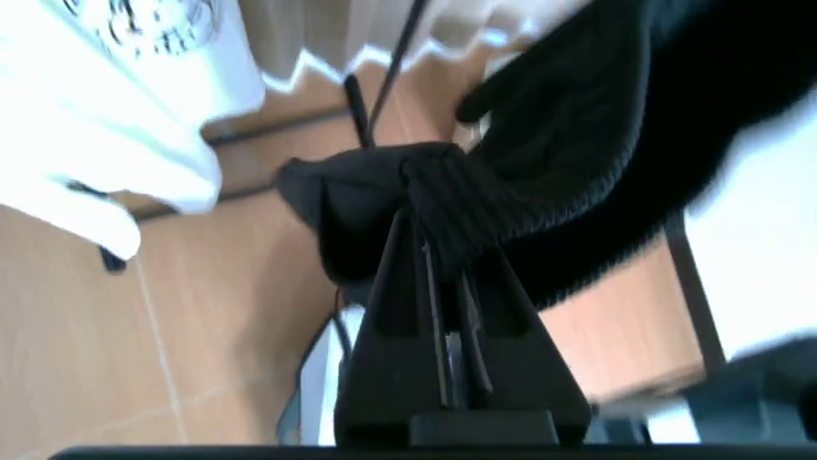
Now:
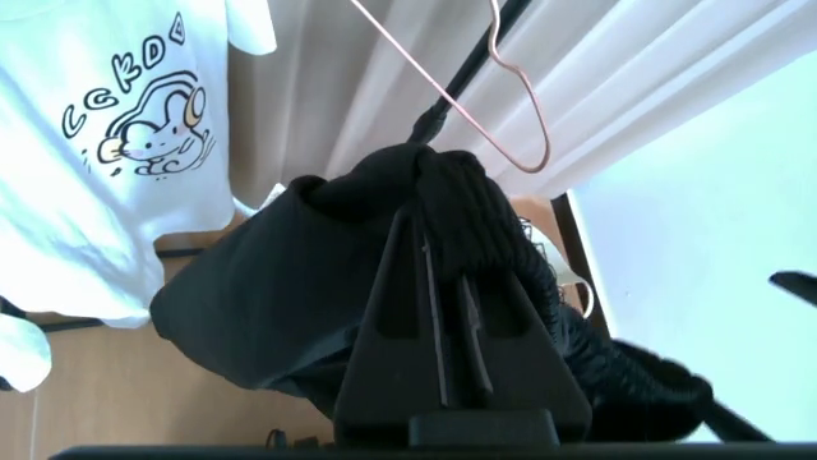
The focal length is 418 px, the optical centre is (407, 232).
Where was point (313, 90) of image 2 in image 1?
out of view
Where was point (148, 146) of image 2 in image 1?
[157, 19]
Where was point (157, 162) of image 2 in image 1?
[173, 39]
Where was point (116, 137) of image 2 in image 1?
[122, 11]
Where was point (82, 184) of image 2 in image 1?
[106, 66]
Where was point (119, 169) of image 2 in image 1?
[138, 50]
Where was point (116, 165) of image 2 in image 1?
[134, 45]
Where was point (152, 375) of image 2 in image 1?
[228, 251]
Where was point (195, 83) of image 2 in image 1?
out of view
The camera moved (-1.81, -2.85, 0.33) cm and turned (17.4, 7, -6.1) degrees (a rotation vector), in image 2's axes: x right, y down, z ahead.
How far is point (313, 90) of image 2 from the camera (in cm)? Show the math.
Same point in image 1: out of view, so can't triangulate
Depth ≈ 86.9 cm
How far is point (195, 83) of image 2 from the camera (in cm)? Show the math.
Same point in image 1: out of view, so can't triangulate
Depth ≈ 51.5 cm
